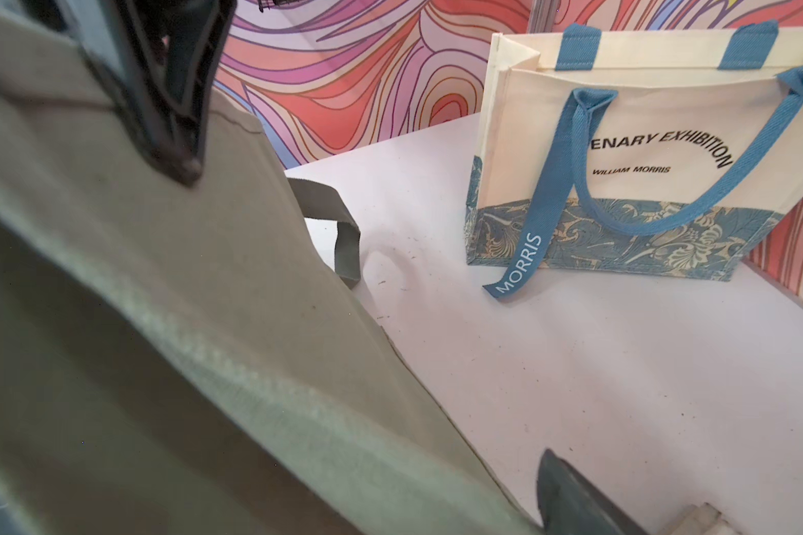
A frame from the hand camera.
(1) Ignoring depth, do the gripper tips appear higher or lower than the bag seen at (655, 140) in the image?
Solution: lower
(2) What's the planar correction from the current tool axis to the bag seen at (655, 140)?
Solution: right 11.4 inches, up 2.0 inches
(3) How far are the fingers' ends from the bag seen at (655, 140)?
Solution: 17.4 inches
